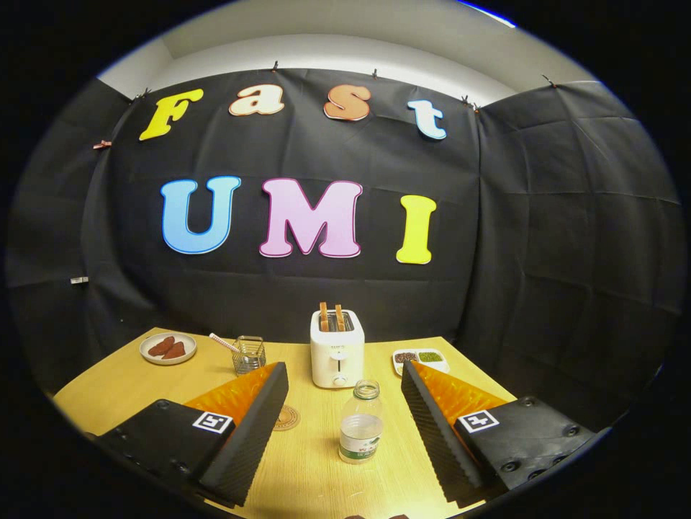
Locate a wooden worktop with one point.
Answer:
(118, 393)

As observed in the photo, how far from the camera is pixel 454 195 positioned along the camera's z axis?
2.928 ft

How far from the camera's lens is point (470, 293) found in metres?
0.947

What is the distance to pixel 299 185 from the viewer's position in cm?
76.4

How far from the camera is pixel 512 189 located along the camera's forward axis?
79.8cm

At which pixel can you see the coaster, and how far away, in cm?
(287, 417), 33.2 cm

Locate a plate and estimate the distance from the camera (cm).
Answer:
[168,348], 52.4 cm

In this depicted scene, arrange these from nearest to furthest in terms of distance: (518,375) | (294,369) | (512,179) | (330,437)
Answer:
(330,437) → (294,369) → (518,375) → (512,179)

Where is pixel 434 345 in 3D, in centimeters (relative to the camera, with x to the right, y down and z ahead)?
(29.4, 32.4, 69.3)

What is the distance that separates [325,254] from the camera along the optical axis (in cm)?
78.7

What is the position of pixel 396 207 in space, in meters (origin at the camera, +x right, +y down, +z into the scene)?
(0.189, -0.222, 0.837)

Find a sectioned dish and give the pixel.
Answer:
(419,359)

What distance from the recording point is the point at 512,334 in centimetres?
74.8

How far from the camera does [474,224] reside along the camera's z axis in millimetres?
920

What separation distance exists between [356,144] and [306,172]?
0.781ft

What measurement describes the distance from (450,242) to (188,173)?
1.068 metres

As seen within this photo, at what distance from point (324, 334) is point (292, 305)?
0.323 meters

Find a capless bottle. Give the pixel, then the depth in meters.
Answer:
[361,426], 0.205 meters

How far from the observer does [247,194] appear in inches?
28.70

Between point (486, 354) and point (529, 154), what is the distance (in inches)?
41.41

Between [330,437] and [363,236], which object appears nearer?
[330,437]

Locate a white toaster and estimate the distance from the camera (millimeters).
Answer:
(337, 348), 456 millimeters

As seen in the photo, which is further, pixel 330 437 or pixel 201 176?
pixel 201 176
